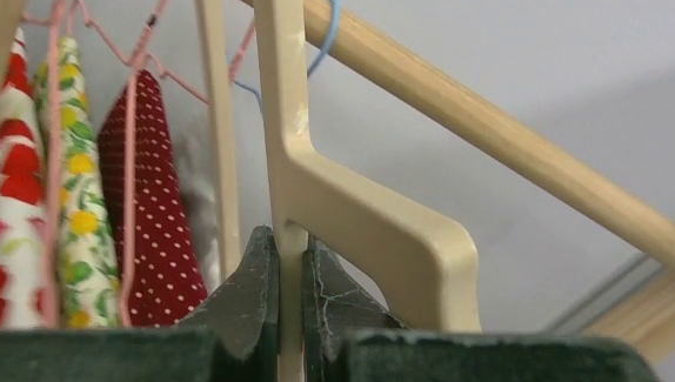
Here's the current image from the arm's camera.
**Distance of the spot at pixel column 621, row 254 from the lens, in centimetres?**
~65.8 centimetres

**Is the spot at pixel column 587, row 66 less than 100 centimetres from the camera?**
Yep

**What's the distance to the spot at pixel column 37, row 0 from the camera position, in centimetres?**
~56.6 centimetres

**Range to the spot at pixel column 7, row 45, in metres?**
~0.329 metres

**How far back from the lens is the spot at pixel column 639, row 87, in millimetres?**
~557 millimetres

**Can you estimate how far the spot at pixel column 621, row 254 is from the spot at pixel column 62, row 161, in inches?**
~25.1 inches

